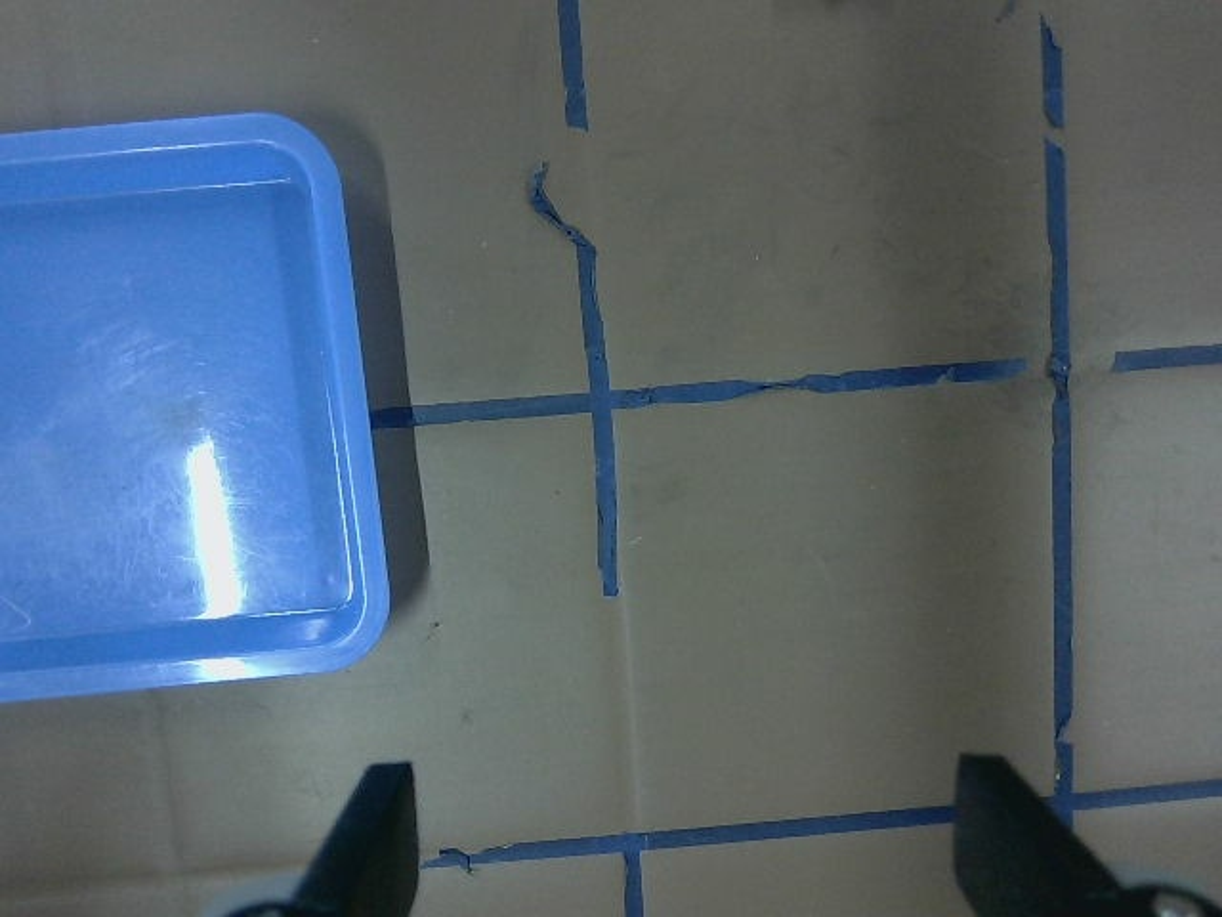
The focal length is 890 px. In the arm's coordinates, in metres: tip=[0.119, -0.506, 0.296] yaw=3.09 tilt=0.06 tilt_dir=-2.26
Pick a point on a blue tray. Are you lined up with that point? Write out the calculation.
Blue tray: pixel (193, 526)
Spot straight below the gripper: (621, 543)
Offset right in the picture ≈ -0.216 m
Offset up in the picture ≈ 0.016 m
Picture right, in the arm's axes = (cos(yaw), sin(yaw)) = (cos(3.09), sin(3.09)) = (-0.999, 0.052)
Picture up, in the arm's axes = (-sin(yaw), cos(yaw)) = (-0.052, -0.999)
Move = offset right * picture right + offset up * picture up = -0.216 * (-0.999, 0.052) + 0.016 * (-0.052, -0.999) = (0.215, -0.027) m
New position = tip + move = (0.119, -0.506) + (0.215, -0.027) = (0.334, -0.533) m
Length of the move = sqrt(0.215^2 + (-0.027)^2) = 0.217 m
Lined up (within 0.02 m)? 0.217 >= 0.02, so no
